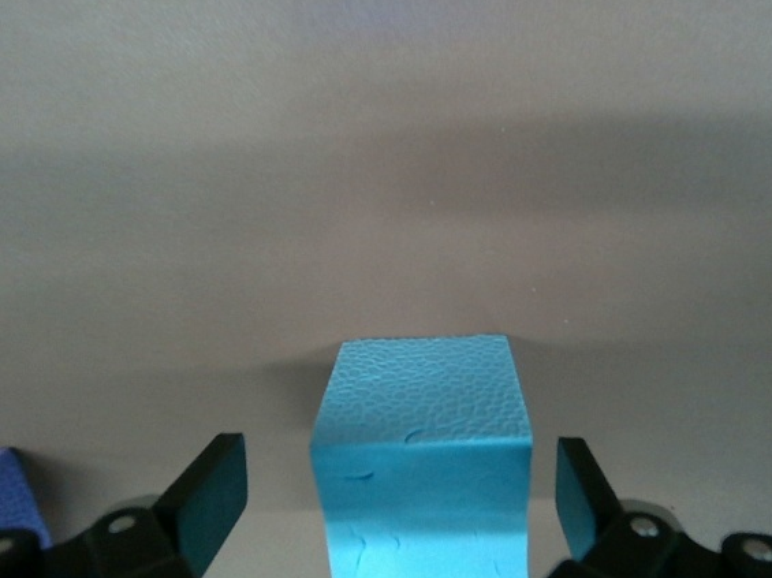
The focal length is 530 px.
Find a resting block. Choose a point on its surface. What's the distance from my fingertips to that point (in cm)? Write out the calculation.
Where the fingertips would meet: at (405, 448), depth ≈ 16.4 cm
Resting block: at (420, 446), depth ≈ 13.8 cm
Forward = object depth − fingertip depth = 13.8 − 16.4 = -2.6 cm
Right of the fingertips ≈ 0.5 cm
Down from the fingertips ≈ -1.0 cm
Distance = √(forward² + right² + down²) = √((-2.6)² + 0.5² + (-1.0)²) = 2.8 cm
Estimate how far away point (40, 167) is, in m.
0.169
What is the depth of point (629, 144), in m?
0.169
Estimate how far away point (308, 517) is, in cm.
21.7
